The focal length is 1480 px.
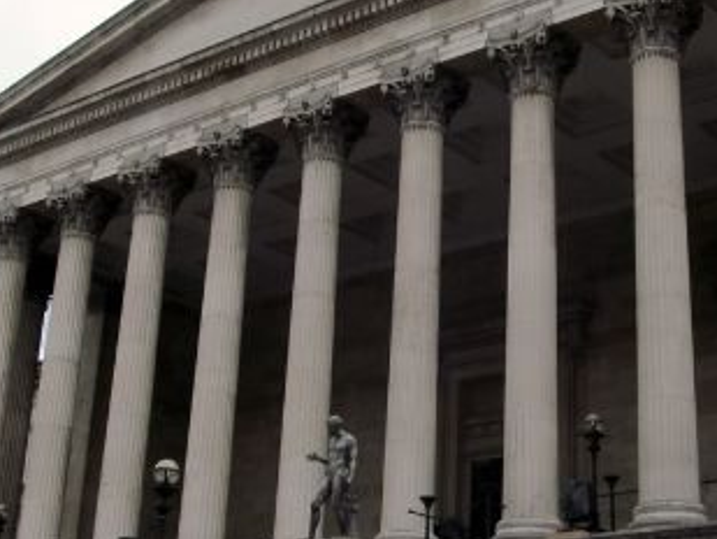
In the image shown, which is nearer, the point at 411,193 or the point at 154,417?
the point at 411,193

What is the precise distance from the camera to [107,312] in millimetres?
37159

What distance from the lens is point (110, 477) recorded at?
28912mm

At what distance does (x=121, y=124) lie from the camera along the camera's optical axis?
32275 mm

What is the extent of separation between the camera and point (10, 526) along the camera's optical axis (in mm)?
33489

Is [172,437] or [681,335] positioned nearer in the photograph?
[681,335]

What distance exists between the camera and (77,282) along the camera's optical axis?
31789mm

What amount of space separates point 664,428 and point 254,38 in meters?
12.8

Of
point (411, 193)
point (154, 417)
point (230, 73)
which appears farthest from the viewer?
point (154, 417)

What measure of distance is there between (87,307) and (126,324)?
458 centimetres

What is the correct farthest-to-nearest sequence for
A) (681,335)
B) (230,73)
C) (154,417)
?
1. (154,417)
2. (230,73)
3. (681,335)

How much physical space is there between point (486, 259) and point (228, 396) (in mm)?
9256

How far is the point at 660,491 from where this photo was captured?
66.7 feet

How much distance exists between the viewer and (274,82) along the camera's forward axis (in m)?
29.2

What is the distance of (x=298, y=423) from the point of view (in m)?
25.9

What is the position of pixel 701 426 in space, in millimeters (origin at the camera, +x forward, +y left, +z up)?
(29768, -6980, -3197)

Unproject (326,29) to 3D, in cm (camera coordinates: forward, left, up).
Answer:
(2818, 62, 458)

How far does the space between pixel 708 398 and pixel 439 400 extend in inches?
278

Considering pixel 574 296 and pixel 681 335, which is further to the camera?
pixel 574 296

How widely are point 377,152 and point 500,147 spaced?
2.71m

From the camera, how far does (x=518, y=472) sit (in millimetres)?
21986

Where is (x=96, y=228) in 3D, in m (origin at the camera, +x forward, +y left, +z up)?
(32.69, 5.66, 0.90)

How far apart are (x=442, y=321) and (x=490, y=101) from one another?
7.62 metres
